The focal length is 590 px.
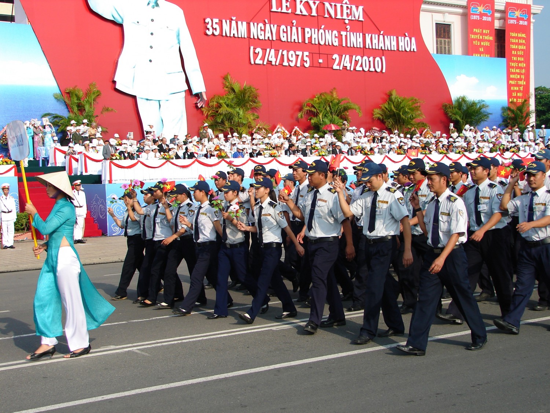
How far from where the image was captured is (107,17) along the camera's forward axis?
28453mm

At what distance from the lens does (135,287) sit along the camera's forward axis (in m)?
11.3

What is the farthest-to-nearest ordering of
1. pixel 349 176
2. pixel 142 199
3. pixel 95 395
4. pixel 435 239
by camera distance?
pixel 349 176
pixel 142 199
pixel 435 239
pixel 95 395

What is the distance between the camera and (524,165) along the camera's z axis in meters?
8.52

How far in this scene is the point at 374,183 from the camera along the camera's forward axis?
6766 mm

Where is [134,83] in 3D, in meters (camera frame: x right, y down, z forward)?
(-6.95, -6.07, 28.95)

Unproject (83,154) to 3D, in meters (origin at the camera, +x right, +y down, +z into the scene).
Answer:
(-6.68, -1.80, 20.48)

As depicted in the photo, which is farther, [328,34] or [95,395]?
[328,34]

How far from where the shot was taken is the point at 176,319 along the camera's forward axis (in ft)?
26.9

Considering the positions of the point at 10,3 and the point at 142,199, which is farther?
the point at 10,3

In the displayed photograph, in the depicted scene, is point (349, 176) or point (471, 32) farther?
point (471, 32)

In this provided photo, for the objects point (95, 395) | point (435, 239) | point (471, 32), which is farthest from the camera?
point (471, 32)

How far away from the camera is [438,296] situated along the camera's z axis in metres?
6.12

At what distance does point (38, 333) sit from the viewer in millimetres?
6230

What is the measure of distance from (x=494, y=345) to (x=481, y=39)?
41.9 m

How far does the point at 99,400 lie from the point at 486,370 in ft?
11.6

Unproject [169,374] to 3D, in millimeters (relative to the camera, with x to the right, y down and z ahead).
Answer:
(-1010, 1601, 5613)

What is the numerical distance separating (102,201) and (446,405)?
1708 centimetres

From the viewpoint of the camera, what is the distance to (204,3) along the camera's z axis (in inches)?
1248

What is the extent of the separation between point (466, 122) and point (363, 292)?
35.7 m

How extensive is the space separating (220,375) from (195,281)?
293cm

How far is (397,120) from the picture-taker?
37938 millimetres

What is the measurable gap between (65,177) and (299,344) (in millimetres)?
3187
